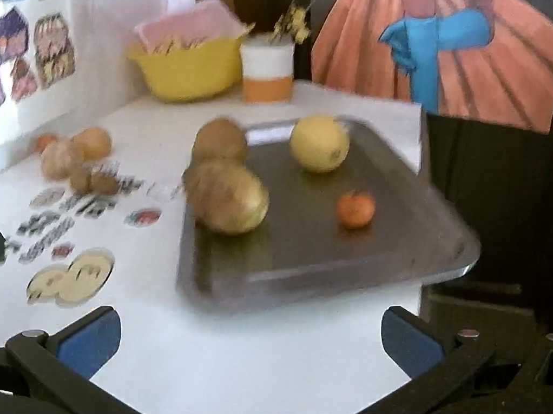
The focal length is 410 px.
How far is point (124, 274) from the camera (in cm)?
28.4
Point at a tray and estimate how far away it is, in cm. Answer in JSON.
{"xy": [298, 255], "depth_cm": 29.0}
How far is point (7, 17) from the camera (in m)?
0.400
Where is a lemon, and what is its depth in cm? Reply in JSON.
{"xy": [320, 141], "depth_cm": 37.0}
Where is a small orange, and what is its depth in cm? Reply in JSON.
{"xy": [355, 207], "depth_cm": 30.2}
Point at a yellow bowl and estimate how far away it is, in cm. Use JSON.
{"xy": [199, 73], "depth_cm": 60.4}
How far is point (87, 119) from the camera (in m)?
0.603
